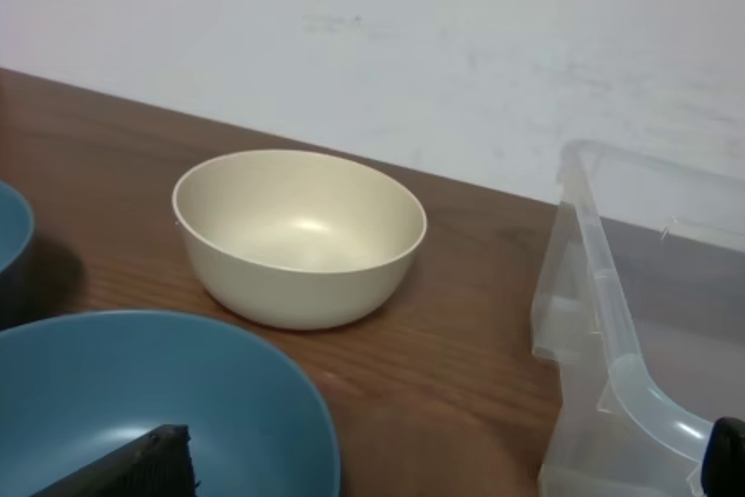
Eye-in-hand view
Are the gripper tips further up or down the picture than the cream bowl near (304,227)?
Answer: down
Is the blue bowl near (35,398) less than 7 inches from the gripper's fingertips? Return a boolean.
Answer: false
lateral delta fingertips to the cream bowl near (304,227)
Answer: left by 4.4 inches
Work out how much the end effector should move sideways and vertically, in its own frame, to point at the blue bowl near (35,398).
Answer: left by 7.0 inches, down by 3.4 inches
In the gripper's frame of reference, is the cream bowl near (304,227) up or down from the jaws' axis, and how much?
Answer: down by 3.9 inches
